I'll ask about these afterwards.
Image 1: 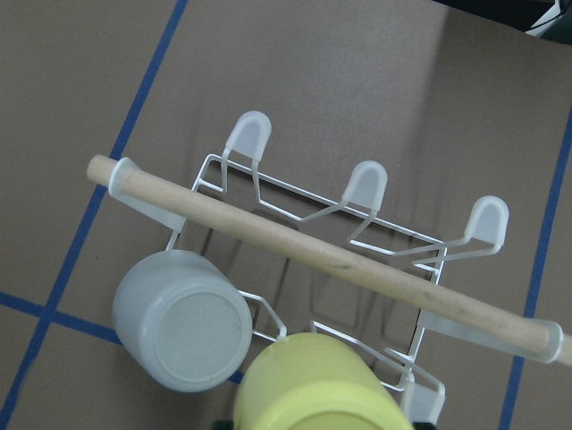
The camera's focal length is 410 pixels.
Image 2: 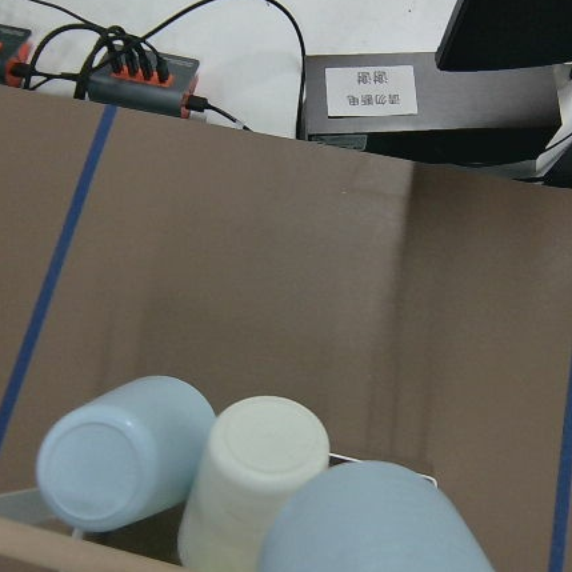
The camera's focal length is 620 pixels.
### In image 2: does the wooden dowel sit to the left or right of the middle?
Left.

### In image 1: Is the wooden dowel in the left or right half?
Right.

